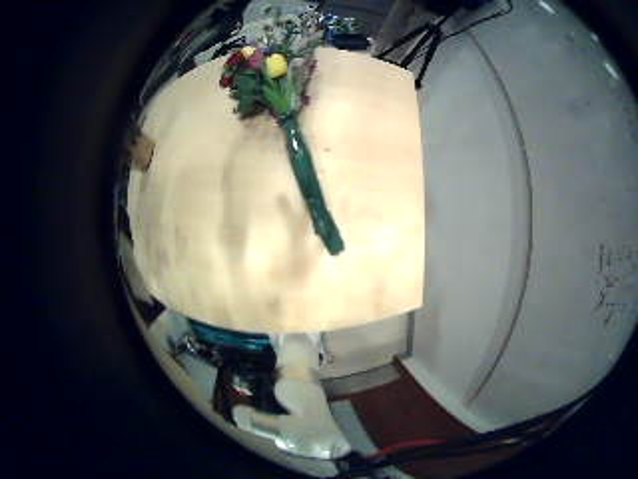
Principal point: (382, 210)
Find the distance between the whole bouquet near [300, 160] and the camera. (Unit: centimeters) Looks like 24.6 cm.
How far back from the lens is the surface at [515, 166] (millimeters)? 537 mm, roughly.
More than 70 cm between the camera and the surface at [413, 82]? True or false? False.
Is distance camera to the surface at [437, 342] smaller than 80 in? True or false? True.
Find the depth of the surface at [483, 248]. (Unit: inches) Approximately 26.7 in.
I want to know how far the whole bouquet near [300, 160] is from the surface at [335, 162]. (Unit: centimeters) The distance is about 8.7 cm.
